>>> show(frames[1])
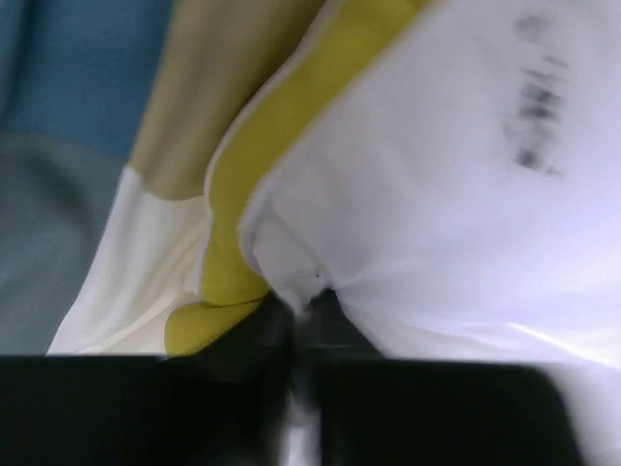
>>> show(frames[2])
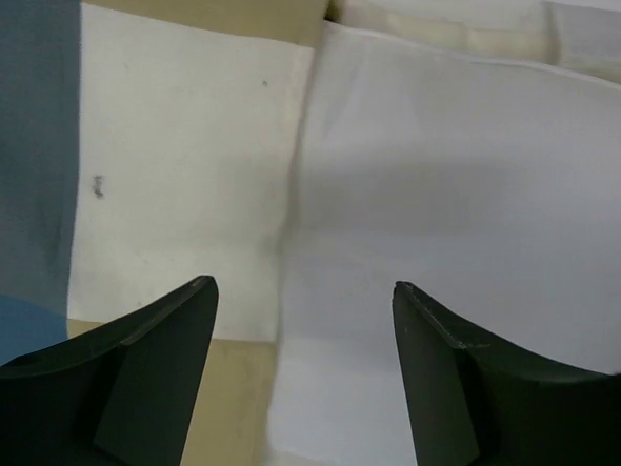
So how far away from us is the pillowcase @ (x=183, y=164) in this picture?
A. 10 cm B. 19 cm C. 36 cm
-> B.
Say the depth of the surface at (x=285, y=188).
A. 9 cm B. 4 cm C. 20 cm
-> C.
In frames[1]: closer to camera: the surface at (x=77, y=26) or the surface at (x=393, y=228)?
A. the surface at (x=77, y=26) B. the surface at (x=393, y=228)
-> A.
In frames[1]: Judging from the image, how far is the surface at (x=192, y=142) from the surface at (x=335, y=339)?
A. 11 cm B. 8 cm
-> B.
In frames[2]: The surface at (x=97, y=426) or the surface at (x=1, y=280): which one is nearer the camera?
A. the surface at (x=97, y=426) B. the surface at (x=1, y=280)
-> A.
